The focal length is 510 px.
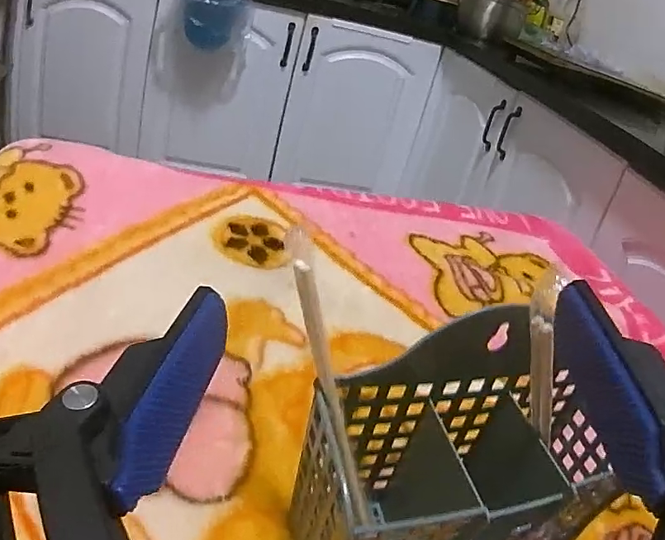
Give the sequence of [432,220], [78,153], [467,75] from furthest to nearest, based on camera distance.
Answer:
[467,75] > [432,220] > [78,153]

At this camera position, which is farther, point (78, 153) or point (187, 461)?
point (78, 153)

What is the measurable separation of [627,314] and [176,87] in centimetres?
122.6

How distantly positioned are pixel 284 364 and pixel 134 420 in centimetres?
30.9

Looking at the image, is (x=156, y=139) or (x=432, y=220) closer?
(x=432, y=220)

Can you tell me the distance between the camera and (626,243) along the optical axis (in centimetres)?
68.7

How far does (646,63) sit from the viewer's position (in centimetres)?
120.0

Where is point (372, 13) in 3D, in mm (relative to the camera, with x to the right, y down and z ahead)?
(100, -690, 1252)

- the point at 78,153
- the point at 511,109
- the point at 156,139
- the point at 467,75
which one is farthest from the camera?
the point at 156,139

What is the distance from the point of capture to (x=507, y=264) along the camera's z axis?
0.599 m

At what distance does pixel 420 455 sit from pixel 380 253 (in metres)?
0.325

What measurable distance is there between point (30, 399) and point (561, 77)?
108.3cm

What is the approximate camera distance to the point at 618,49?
1.305 metres

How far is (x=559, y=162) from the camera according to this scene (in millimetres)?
855

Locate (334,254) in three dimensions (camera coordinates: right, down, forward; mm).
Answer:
(2, -16, 529)

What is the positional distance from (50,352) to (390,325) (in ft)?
0.939

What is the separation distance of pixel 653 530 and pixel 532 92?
85.4 cm

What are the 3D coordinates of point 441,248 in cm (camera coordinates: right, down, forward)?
(12.8, -2.4, 59.2)

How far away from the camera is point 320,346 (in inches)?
8.35

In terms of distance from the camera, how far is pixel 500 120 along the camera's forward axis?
1.051 metres

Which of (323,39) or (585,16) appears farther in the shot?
(585,16)

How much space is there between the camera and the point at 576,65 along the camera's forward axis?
93.0 cm

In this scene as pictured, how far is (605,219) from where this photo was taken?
0.735m
